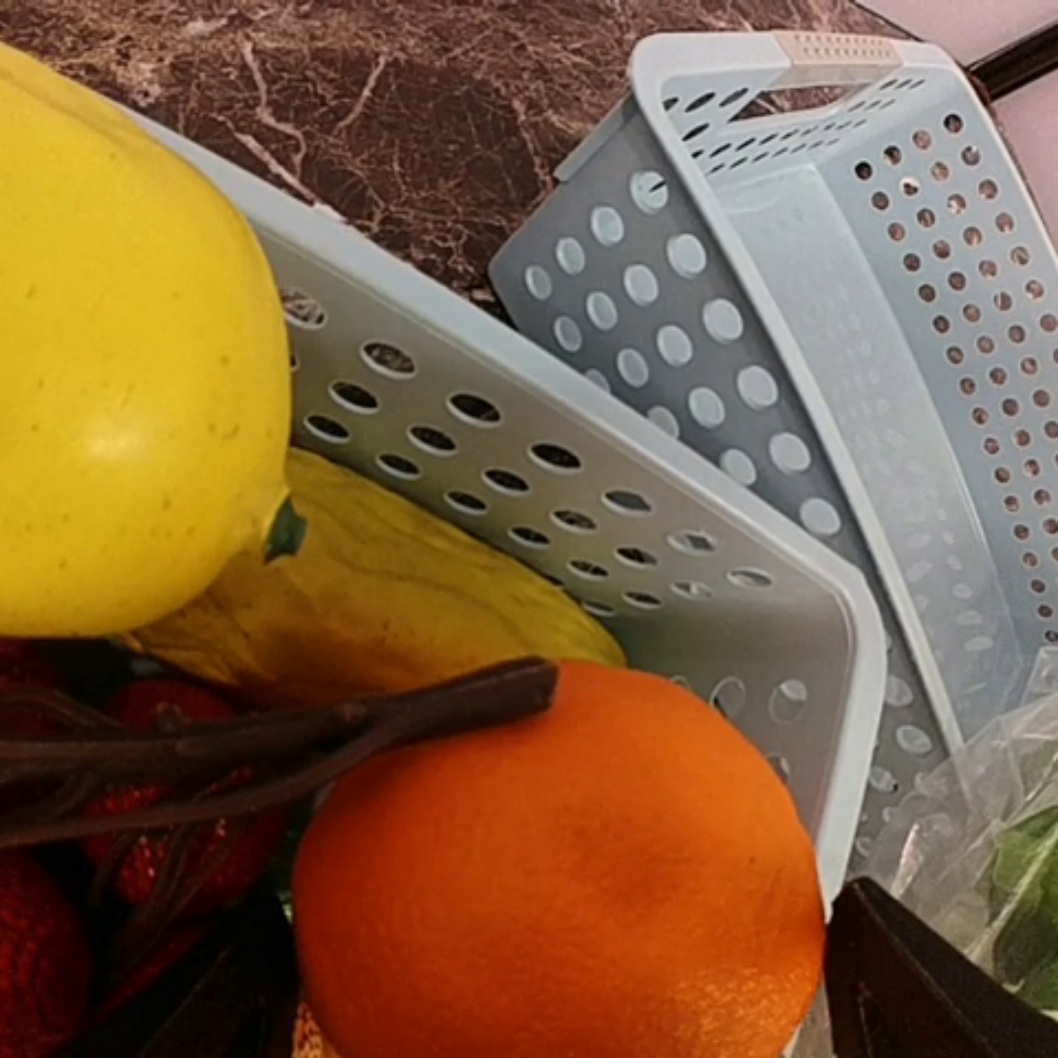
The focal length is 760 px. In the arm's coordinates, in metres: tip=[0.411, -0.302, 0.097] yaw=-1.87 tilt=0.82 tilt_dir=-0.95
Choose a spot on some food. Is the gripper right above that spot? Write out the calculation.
Food: at (580, 880)
Spot straight below the gripper: (562, 933)
Offset right in the image ≈ -0.012 m (measured parallel to the ground, though from here the point appears right of the landing spot)
Offset up in the image ≈ 0.014 m
Image right, in the arm's axes = (cos(yaw), sin(yaw)) = (cos(-1.87), sin(-1.87)) = (-0.295, -0.956)
Image up, in the arm's axes = (-sin(yaw), cos(yaw)) = (0.956, -0.295)
Move = offset right * image right + offset up * image up = -0.012 * (-0.295, -0.956) + 0.014 * (0.956, -0.295) = (0.017, 0.007) m
Goal = tip + move = (0.411, -0.302) + (0.017, 0.007) = (0.428, -0.295) m
Length of the move = sqrt(0.017^2 + 0.007^2) = 0.018 m
Lined up (within 0.02 m)? 0.018 < 0.02, so yes
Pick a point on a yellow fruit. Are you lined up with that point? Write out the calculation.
Yellow fruit: at (76, 353)
Spot straight below the gripper: (562, 933)
Offset right in the image ≈ -0.061 m
Offset up in the image ≈ 0.055 m
Image right, in the arm's axes = (cos(yaw), sin(yaw)) = (cos(-1.87), sin(-1.87)) = (-0.295, -0.956)
Image up, in the arm's axes = (-sin(yaw), cos(yaw)) = (0.956, -0.295)
Move = offset right * image right + offset up * image up = -0.061 * (-0.295, -0.956) + 0.055 * (0.956, -0.295) = (0.071, 0.042) m
Goal = tip + move = (0.411, -0.302) + (0.071, 0.042) = (0.482, -0.260) m
Length of the move = sqrt(0.071^2 + 0.042^2) = 0.082 m
Lined up (within 0.02 m)? 0.082 >= 0.02, so no
